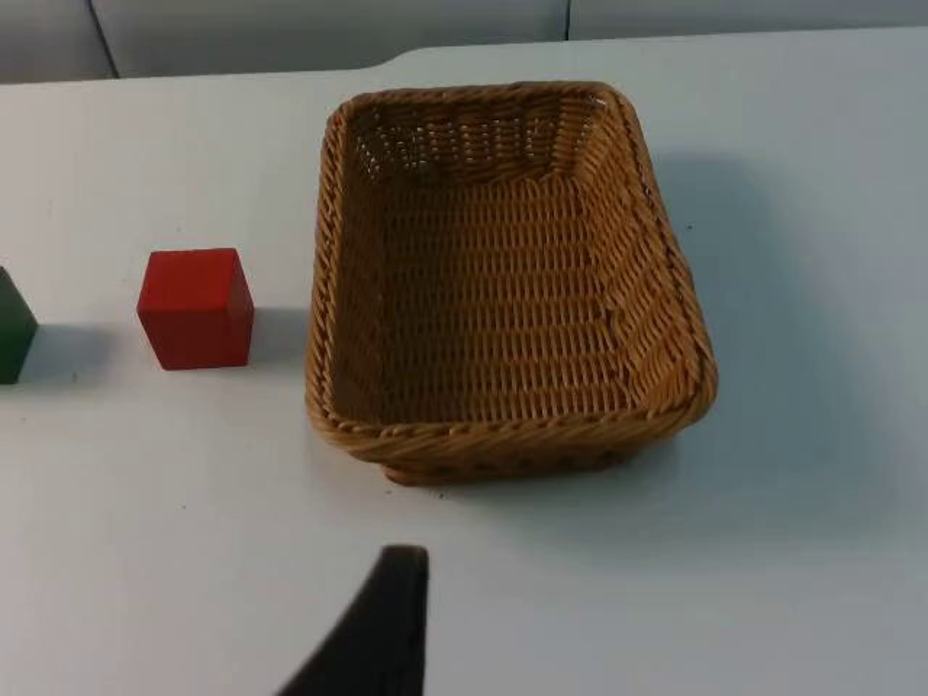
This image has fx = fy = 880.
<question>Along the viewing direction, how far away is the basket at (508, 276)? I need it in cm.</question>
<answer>The depth is 55.7 centimeters.</answer>
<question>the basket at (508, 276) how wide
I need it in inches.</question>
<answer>About 7.9 inches.</answer>
